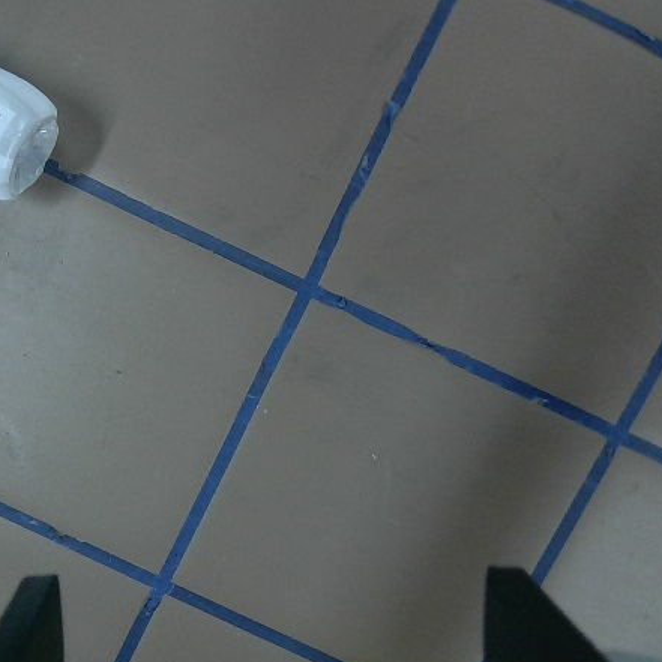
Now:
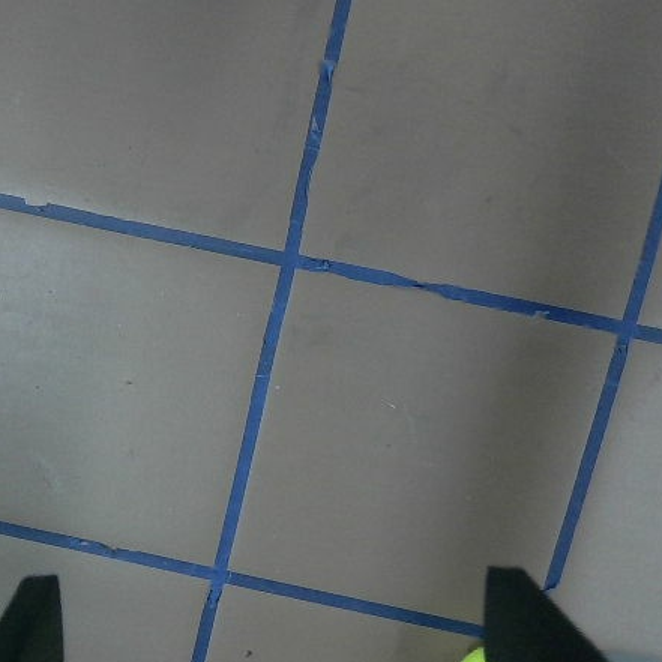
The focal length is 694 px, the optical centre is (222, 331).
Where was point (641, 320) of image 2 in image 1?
[633, 429]
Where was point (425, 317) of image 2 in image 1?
[427, 377]
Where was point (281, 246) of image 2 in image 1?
[302, 273]
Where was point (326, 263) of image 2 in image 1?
[343, 300]
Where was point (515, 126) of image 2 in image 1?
[558, 212]
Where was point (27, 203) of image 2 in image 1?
[60, 168]
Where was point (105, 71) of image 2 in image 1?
[171, 57]
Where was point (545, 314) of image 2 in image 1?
[543, 402]
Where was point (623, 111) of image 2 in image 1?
out of view
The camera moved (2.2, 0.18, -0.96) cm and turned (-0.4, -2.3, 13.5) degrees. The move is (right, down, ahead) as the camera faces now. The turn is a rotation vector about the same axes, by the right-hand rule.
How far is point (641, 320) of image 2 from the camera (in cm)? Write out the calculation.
Same point in image 1: (633, 429)
Lens distortion: small
Without the rotation = (633, 429) rotated by (0.4, 2.3, -13.5) degrees = (683, 322)
Shift in x = 683 - 641 = 42 px
Pixels from centre = 683 - 222 = 461 px
Depth = (focal length × move right - pixels from centre × move ahead) / shift = (694 × 2.2 - 461 × (-0.96)) / 42 = (1526.8 - (-442.56)) / 42 = 1969.36 / 42 = 46.9 cm
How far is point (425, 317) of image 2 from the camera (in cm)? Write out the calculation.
Same point in image 1: (427, 377)
Lens distortion: small
Without the rotation = (427, 377) rotated by (0.4, 2.3, -13.5) degrees = (462, 320)
Shift in x = 462 - 425 = 37 px
Pixels from centre = 462 - 222 = 240 px
Depth = (focal length × move right - pixels from centre × move ahead) / shift = (694 × 2.2 - 240 × (-0.96)) / 37 = (1526.8 - (-230.4)) / 37 = 1757.2 / 37 = 47.5 cm
